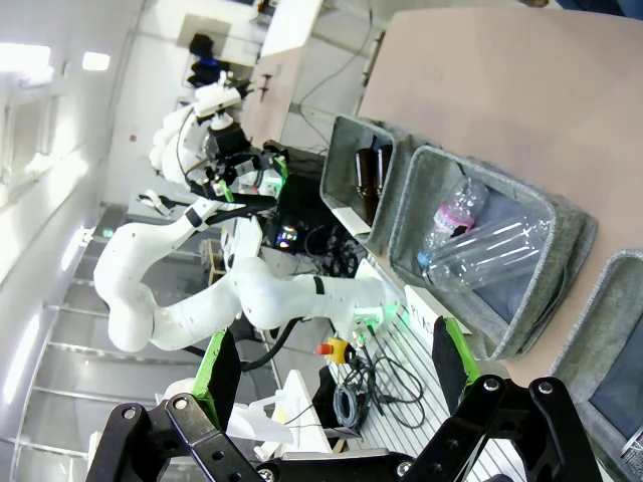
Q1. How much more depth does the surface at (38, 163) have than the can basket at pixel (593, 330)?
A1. about 2.04 m

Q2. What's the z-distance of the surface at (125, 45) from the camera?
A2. about 3.90 m

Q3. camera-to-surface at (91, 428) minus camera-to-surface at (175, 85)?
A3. about -2.52 m

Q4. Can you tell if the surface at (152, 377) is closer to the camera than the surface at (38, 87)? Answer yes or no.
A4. no

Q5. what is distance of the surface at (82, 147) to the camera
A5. about 3.40 m

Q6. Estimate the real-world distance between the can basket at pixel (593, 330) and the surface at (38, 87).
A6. about 3.34 m

